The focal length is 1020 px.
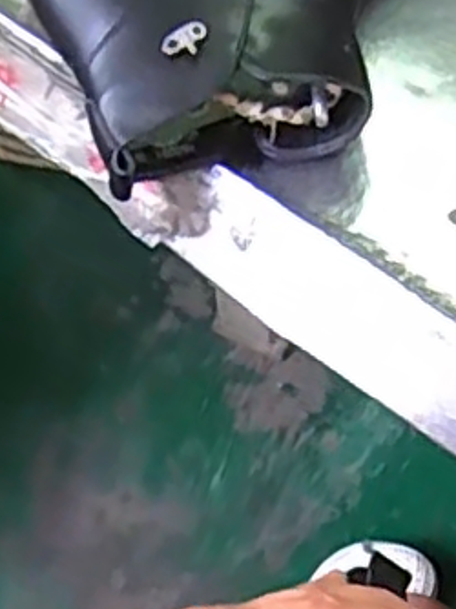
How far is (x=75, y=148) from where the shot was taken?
50.0cm

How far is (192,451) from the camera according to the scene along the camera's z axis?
3.589ft

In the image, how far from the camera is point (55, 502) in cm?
107.3

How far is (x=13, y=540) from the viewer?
1051 mm

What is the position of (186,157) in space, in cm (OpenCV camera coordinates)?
(-1.8, -6.4, 45.3)

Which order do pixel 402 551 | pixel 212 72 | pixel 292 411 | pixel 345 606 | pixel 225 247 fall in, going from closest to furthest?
pixel 345 606 → pixel 212 72 → pixel 225 247 → pixel 402 551 → pixel 292 411

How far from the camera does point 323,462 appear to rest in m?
1.092

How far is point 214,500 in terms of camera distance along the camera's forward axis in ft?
3.497

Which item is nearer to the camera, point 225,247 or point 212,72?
point 212,72

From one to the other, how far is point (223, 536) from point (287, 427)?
0.143m

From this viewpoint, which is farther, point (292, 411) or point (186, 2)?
point (292, 411)

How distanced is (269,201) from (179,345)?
27.78 inches

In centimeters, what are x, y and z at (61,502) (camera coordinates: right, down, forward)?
(-17.6, 20.9, 107.1)

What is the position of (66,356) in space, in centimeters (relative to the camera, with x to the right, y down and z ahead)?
(-19.0, 6.1, 120.1)

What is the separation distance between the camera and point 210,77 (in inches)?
16.53

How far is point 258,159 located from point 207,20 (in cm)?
6.6

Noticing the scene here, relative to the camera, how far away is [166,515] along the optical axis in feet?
3.460

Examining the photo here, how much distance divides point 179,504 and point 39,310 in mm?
320

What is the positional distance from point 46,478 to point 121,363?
16.2 centimetres

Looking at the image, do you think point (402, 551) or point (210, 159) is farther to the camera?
point (402, 551)

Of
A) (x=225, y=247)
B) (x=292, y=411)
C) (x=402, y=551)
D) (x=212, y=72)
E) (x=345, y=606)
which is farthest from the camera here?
(x=292, y=411)

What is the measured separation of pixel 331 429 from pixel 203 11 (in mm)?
740

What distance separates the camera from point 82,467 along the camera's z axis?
1.097 m
